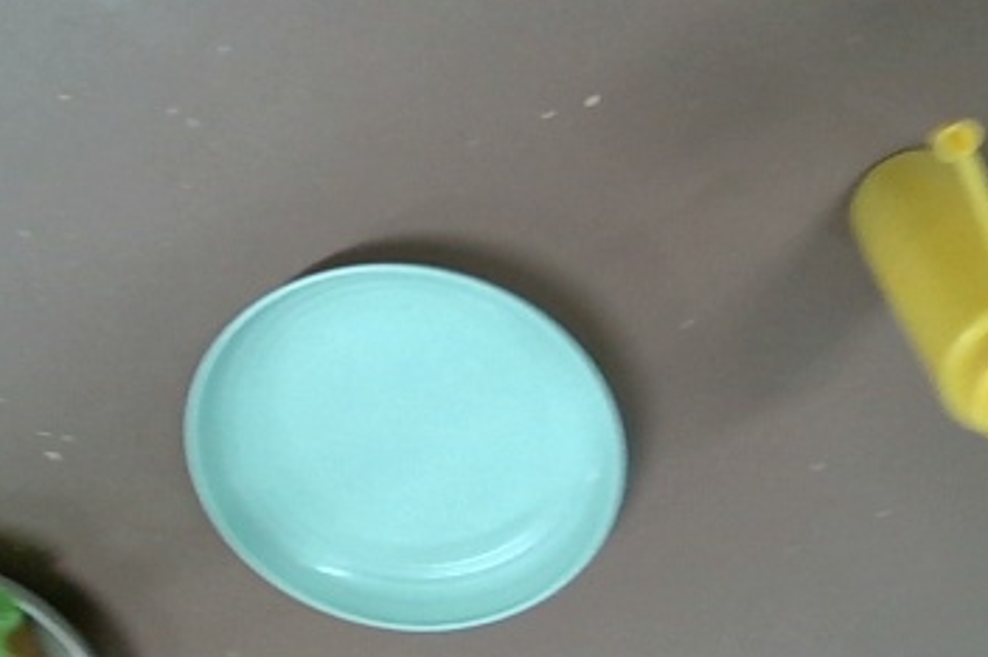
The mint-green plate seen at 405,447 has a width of 20.1 centimetres.
